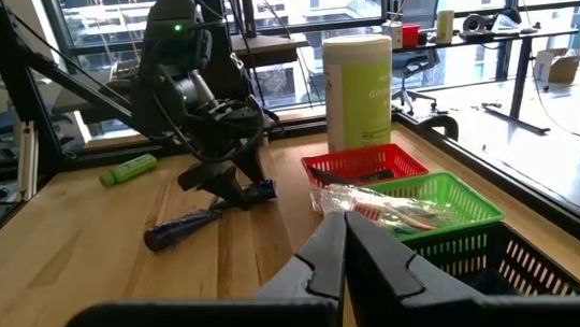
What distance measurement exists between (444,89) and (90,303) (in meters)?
3.886

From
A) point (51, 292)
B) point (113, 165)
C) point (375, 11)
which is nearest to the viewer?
point (51, 292)

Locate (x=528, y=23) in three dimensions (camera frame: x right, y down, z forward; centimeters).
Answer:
(204.6, -120.1, 281.2)

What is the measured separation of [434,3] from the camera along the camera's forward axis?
330.5 cm

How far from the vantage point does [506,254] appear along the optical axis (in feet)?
1.056

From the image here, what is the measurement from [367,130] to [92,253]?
1.344ft

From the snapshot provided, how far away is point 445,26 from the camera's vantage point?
2366 mm

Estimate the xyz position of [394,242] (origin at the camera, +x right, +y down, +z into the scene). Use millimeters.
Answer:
(24, 18, 79)

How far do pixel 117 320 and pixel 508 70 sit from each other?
451.5cm

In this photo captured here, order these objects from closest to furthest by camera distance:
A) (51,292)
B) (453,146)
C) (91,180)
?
(51,292) < (453,146) < (91,180)

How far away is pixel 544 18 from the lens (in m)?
3.668

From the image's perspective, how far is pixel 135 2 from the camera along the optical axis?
3057 mm

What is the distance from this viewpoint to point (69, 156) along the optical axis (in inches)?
28.16

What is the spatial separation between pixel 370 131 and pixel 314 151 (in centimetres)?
17.5

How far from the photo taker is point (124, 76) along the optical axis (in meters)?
1.085

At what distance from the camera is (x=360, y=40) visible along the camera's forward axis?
487mm

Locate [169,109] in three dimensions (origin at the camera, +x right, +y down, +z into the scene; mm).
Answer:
(-135, -61, 403)

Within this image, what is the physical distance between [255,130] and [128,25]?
10.471 feet

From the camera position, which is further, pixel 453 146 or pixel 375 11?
pixel 375 11

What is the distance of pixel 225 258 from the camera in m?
0.416

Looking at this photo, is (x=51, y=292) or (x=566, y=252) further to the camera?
(x=51, y=292)

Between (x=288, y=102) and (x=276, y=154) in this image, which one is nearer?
(x=276, y=154)

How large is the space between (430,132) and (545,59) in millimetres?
3808
